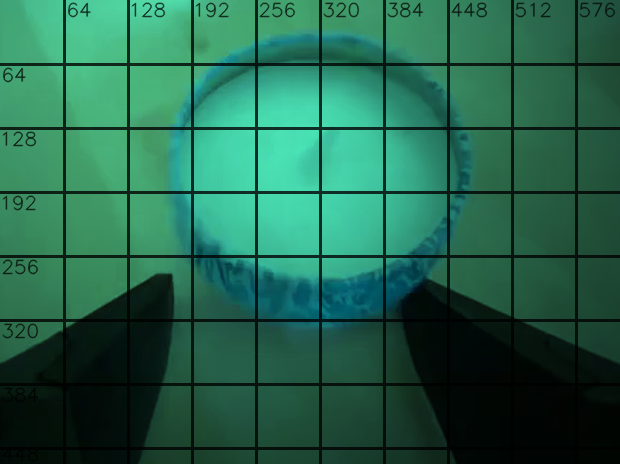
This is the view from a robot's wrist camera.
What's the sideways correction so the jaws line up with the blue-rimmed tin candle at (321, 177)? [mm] Approximately 4 millimeters right.
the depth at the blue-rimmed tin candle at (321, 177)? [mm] Somewhere near 95 millimeters.
